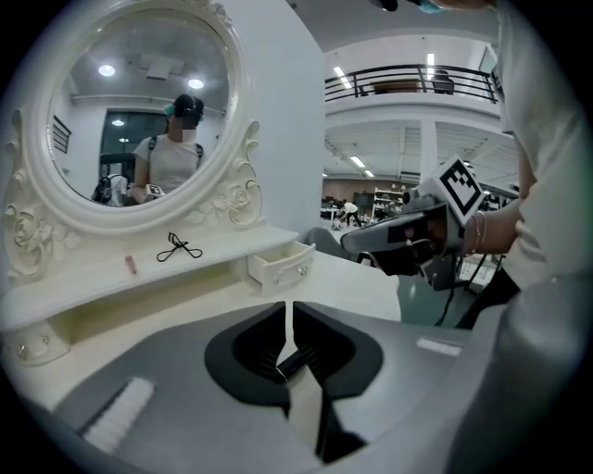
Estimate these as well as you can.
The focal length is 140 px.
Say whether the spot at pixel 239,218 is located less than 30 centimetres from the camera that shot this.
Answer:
nope
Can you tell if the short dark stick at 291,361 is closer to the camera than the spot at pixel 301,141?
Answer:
yep
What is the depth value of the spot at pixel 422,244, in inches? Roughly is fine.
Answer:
roughly 5 inches
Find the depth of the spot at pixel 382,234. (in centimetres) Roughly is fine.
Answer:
roughly 15 centimetres
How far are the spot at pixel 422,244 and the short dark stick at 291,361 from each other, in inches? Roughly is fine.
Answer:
roughly 9 inches
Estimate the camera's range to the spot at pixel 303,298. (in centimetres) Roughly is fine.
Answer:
roughly 27 centimetres
